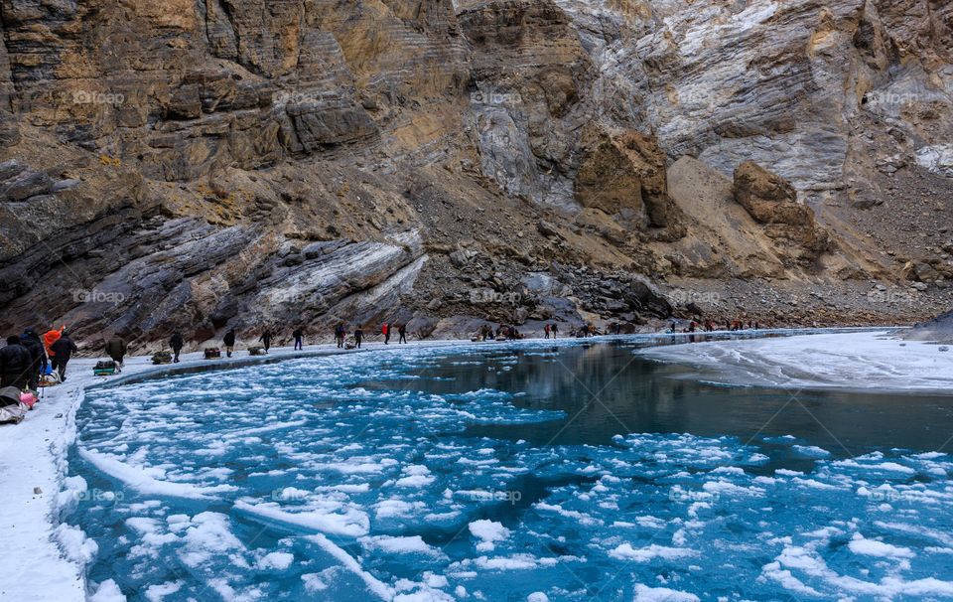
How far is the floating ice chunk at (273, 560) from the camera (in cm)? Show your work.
Endpoints: (258, 560), (293, 563)
Real span ≈ 32.4 cm
Span in the image = sqrt((293 - 258)^2 + (563 - 560)^2) = 35 px
Focal length ≈ 620 px
Distance = focal length * real span / span in the image = 620 * 32.4 / 35 = 573.9 cm
